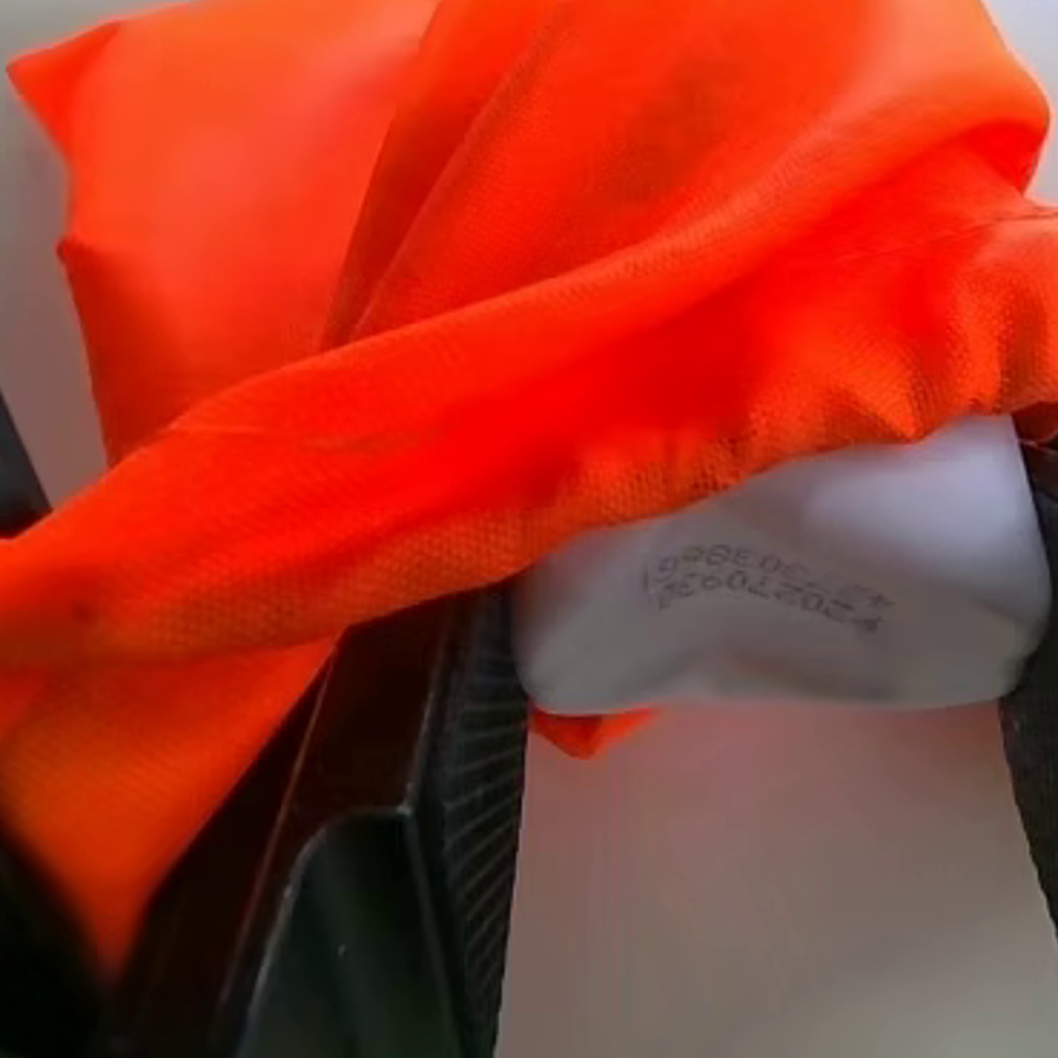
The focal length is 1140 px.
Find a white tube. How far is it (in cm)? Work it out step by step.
Position in the image: (781, 577)
Edge pixels: (519, 667), (1041, 546)
Apparent span = sqrt((1041 - 519)**2 + (667 - 546)**2) = 536 px
Actual span ~ 3.6 cm
Distance from the camera = focal length * actual span / apparent span = 1140 * 3.6 / 536 = 7.7 cm
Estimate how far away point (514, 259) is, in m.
0.076
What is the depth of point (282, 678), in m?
0.063
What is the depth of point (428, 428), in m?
0.062
